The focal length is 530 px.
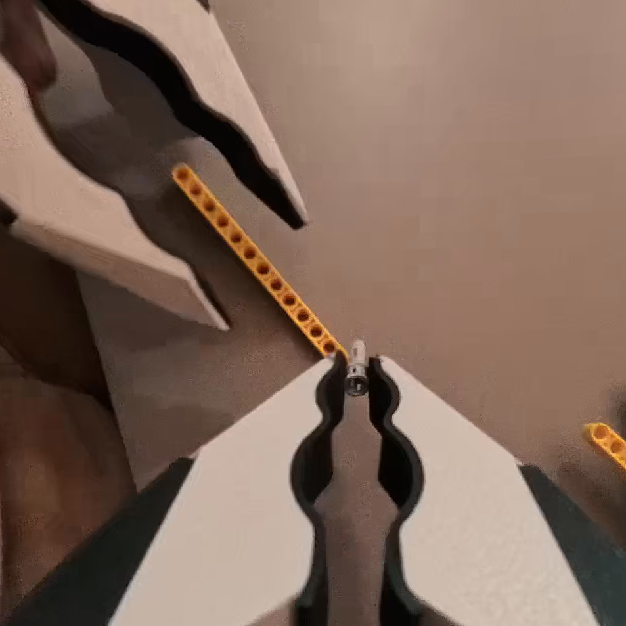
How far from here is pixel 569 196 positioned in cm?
22.8

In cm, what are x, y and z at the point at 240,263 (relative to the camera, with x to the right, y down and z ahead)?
(-2.8, -1.7, 22.5)

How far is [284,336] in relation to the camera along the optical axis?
8.58 inches

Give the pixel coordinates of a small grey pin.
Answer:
(357, 364)

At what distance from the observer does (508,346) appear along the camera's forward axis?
21.5 centimetres

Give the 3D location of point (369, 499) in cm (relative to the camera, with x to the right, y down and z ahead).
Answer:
(2.4, 7.6, 20.3)

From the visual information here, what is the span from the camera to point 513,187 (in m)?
0.229

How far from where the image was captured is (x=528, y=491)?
0.267ft

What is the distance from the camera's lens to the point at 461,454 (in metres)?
0.091

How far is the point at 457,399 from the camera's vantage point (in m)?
0.210

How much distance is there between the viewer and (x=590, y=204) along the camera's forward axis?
22.7cm
